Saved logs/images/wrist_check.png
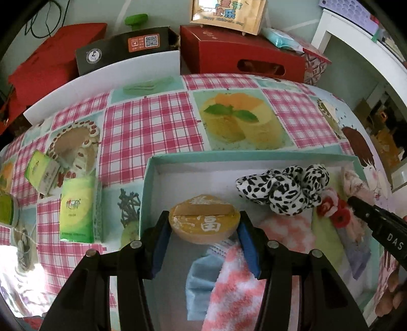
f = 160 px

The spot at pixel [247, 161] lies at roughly 14.4 cm from the camera.
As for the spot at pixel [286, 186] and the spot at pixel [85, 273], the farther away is the spot at pixel [286, 186].
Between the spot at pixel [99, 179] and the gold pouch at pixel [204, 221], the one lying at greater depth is the spot at pixel [99, 179].
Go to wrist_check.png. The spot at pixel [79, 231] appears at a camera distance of 9.8 cm.
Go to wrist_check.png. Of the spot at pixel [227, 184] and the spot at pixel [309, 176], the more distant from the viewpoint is the spot at pixel [227, 184].
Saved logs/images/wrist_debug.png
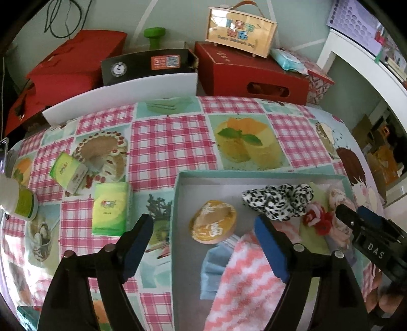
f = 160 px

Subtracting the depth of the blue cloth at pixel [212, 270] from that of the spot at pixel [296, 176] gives 6.0 cm.
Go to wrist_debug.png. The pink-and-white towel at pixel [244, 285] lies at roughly 11.1 cm from the camera.
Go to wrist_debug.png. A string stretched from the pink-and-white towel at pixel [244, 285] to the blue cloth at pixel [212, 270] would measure 3.4 cm.
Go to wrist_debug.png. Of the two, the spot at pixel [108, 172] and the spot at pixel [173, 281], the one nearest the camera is the spot at pixel [173, 281].
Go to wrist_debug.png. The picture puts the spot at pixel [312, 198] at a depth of 14.5 cm.
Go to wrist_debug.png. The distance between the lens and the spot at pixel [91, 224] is 15.6 cm.
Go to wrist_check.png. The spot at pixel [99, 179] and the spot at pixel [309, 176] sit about 20.1 cm from each other.
